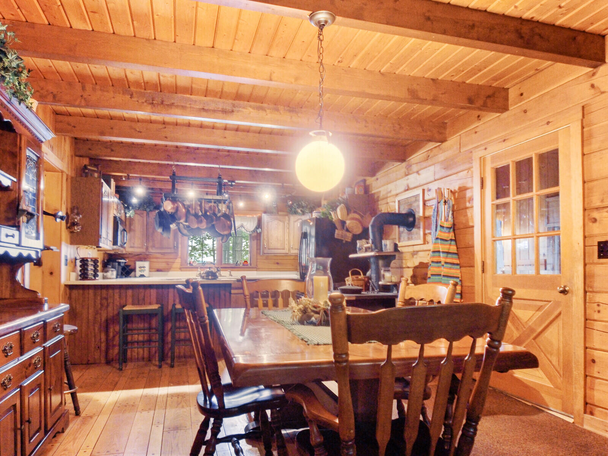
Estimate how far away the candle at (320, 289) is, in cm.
220.0
